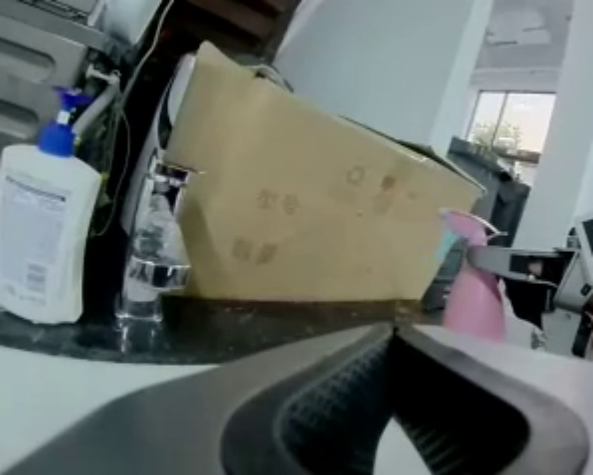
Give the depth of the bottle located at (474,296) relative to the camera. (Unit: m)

Roughly 0.304 m

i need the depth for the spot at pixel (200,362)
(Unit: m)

Roughly 0.309 m

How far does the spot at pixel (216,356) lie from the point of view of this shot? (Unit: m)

Roughly 0.325 m

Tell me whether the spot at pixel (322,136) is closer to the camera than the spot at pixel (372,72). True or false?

True

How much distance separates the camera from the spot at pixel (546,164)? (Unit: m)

Roughly 1.086 m

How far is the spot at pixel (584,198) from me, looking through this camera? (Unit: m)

Roughly 0.975 m

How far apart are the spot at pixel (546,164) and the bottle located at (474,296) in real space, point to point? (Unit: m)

Roughly 1.319 m

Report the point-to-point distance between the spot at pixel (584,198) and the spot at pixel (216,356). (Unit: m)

Roughly 1.560 m

